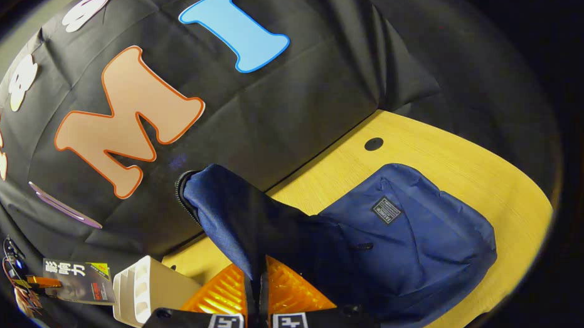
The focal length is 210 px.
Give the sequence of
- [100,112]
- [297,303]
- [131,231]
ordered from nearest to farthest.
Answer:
[297,303] < [100,112] < [131,231]

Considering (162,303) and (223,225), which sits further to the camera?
(162,303)

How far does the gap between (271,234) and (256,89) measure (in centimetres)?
40.4

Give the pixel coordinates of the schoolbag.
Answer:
[409,243]

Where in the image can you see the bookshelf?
(145, 293)

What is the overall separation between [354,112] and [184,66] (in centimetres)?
50.2

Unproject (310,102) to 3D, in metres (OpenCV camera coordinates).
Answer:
(0.055, -0.187, 0.521)

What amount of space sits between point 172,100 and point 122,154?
0.671 feet

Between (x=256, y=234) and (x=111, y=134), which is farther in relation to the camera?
(x=111, y=134)

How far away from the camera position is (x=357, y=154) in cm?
54.4

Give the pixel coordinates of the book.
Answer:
[79, 280]

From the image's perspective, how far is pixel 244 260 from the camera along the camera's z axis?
0.107 metres

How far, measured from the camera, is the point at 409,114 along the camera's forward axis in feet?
1.846

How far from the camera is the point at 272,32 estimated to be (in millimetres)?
409

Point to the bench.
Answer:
(484, 161)

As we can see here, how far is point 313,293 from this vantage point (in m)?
0.085

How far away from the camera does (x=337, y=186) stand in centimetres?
48.7

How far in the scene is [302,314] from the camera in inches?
2.41

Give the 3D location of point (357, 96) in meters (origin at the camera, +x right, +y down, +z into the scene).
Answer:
(0.208, -0.236, 0.568)

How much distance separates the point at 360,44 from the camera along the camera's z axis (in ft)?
1.538

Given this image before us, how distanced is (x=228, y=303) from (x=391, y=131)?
603 millimetres
